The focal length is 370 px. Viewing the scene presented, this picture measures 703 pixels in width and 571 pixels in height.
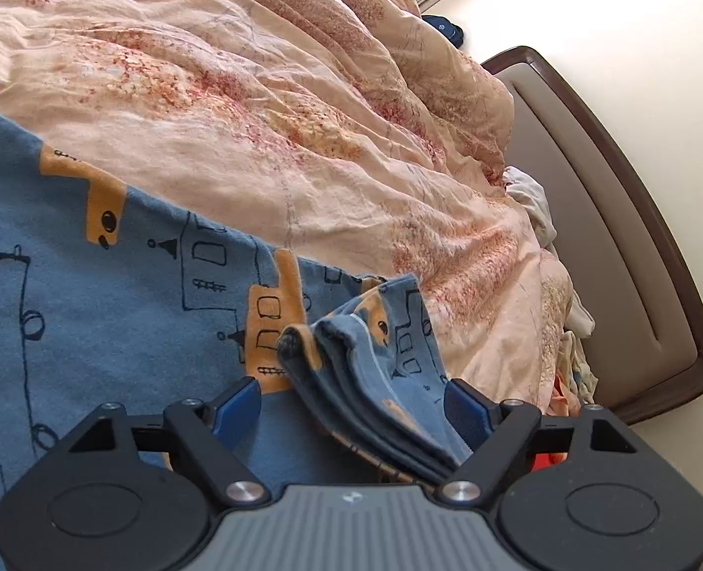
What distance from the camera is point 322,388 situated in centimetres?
14.2

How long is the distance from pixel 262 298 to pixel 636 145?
1.732 meters

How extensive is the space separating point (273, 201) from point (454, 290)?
20.9 centimetres

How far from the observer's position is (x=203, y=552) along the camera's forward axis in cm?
4.4

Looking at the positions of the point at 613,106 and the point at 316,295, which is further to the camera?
the point at 613,106

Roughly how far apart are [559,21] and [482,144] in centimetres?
158.6

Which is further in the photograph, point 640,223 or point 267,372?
point 640,223

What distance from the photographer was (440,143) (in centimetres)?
63.4

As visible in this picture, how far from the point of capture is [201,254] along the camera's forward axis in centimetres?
16.2

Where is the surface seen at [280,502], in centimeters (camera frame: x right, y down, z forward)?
(-1.3, 3.8, 5.7)

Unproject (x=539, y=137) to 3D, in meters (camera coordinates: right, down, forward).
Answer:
(0.809, -0.649, 1.360)

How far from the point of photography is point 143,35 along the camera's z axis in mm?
180

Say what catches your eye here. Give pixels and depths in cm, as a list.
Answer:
- pants [101,299]: 11.8 cm
- peach floral quilt [250,100]: 25.3 cm

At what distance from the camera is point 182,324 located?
0.467ft

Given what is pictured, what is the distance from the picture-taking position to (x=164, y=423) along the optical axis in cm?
8.4

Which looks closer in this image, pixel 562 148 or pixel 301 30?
pixel 301 30

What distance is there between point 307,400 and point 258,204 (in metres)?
0.112

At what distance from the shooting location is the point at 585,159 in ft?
4.088
